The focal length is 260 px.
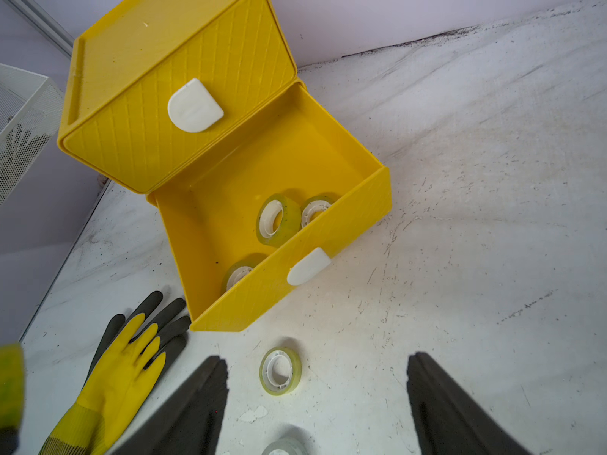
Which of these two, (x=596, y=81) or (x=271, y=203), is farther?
(x=596, y=81)

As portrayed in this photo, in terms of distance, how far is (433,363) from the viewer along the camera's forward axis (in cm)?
8.4

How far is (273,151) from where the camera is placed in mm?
312

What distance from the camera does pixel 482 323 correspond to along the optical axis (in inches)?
9.22

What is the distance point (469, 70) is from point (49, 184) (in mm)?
844

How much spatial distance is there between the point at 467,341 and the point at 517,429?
0.210 feet

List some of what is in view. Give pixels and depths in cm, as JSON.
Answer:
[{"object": "loose yellow-green roll", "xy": [280, 370], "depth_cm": 28.8}]

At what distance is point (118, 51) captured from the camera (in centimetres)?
24.2

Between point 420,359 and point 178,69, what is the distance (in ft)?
0.757

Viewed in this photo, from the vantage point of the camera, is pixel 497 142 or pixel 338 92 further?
pixel 338 92

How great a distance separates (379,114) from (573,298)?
0.995 feet

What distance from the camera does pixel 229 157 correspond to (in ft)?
1.088

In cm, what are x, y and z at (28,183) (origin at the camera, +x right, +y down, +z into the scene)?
(-57.5, -8.6, 55.9)

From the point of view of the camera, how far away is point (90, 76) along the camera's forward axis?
242mm

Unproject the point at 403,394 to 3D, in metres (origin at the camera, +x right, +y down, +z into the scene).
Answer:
(0.093, 0.145, 0.237)

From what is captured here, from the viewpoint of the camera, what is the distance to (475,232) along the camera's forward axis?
267 millimetres

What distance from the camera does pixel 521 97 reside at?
0.307 metres

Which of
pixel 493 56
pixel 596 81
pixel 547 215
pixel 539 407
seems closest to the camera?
pixel 539 407
